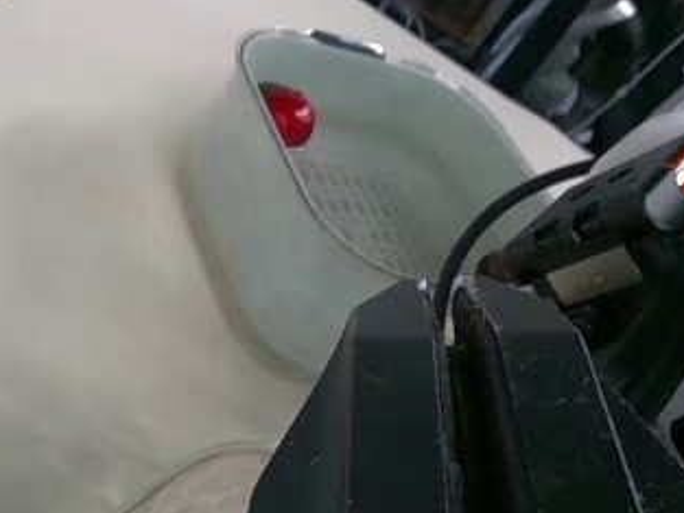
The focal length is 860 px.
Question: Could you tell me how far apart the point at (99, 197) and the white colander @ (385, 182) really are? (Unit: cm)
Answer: 14.5 cm or so.

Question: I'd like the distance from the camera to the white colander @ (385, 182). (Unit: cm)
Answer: Looks like 43.8 cm.

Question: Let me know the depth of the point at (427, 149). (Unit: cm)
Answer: 45.2 cm from the camera.

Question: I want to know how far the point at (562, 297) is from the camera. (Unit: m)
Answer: 0.145 m, roughly.

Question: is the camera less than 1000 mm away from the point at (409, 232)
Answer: yes

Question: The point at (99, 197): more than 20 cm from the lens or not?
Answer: yes

